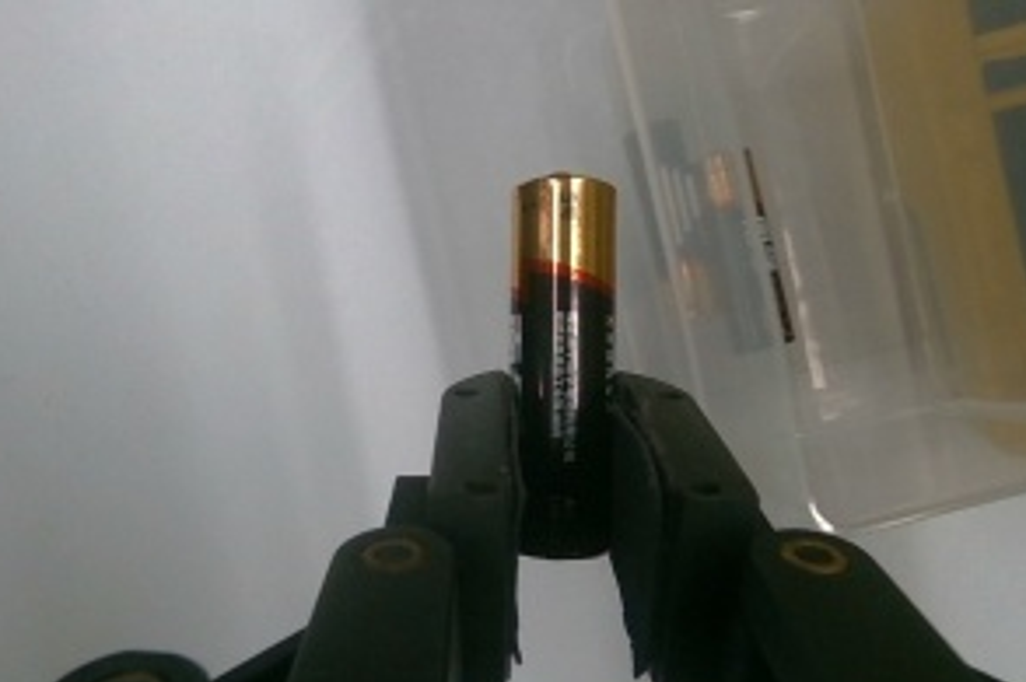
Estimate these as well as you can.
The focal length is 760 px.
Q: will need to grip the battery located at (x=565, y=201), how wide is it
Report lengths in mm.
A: Roughly 13 millimetres.
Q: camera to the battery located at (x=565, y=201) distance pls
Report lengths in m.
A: That's 0.094 metres.
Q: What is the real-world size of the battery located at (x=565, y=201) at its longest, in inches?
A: It measures roughly 1.9 inches.
